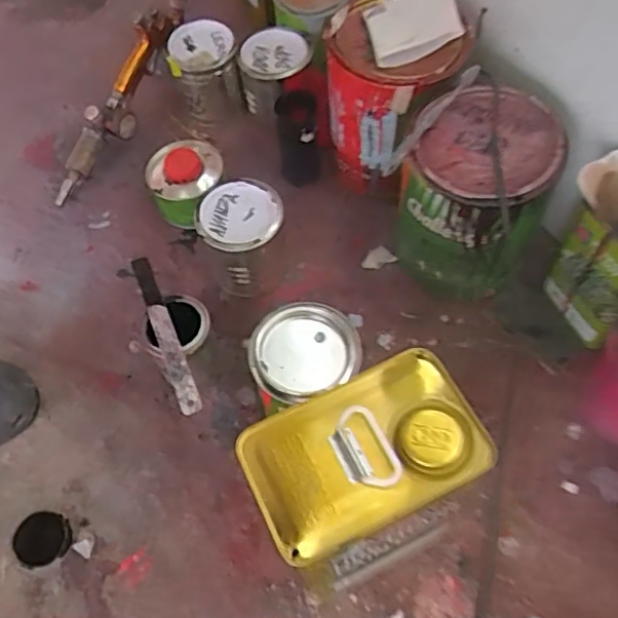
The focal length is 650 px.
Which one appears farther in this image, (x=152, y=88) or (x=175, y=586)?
(x=152, y=88)

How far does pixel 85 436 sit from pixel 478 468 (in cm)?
46.7

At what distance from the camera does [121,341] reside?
0.80 m

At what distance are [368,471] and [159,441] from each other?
1.139 ft

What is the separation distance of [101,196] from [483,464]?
708 mm

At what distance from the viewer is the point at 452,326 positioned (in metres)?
0.80

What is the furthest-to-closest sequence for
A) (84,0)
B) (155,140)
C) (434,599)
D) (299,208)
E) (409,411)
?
(84,0)
(155,140)
(299,208)
(434,599)
(409,411)

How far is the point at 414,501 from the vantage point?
45.4 cm

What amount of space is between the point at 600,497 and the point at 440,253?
31.5cm

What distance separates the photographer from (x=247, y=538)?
68.1cm

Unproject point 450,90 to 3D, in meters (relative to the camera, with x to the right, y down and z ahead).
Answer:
(0.156, -0.242, 0.716)

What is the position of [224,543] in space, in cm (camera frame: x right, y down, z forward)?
(-8.9, 24.6, 67.9)

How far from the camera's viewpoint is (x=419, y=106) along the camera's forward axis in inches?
28.49

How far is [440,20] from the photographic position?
73.8cm

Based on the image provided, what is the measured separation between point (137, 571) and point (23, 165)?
636 mm

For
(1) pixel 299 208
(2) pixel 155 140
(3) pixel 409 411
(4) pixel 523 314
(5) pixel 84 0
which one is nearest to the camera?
(3) pixel 409 411

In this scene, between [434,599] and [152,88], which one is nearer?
[434,599]

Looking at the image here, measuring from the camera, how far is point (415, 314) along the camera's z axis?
80.5cm

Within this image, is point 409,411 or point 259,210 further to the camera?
point 259,210

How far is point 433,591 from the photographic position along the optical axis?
65.1cm

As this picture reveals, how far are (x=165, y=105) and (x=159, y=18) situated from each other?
124 millimetres

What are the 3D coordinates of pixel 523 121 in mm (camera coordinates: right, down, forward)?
(233, -204, 704)

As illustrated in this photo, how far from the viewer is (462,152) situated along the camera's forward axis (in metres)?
0.70
